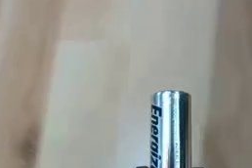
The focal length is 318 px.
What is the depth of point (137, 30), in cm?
16.2
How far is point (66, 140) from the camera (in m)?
0.164
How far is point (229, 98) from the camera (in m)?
0.144
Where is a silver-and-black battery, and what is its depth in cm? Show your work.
Location: (170, 163)
Endpoints: (150, 167), (190, 167)
Apparent span = 190 - 150 = 40 px
Actual span ≈ 1.3 cm
Depth = focal length · actual span / apparent span = 318 · 1.3 / 40 = 10.3 cm
